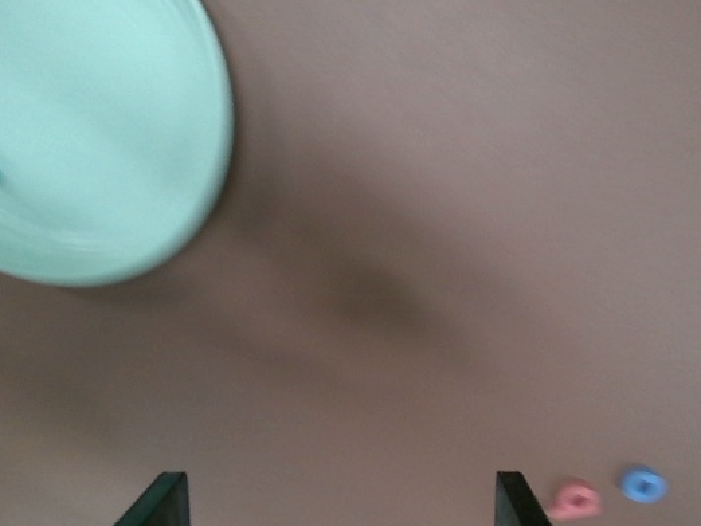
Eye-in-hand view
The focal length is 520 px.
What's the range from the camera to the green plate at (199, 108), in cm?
28.4 cm

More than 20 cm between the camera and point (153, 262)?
Yes

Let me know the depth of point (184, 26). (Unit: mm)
272 mm

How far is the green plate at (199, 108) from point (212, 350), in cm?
14.8 cm

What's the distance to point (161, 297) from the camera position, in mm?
326 mm

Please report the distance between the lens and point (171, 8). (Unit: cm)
27.1 cm

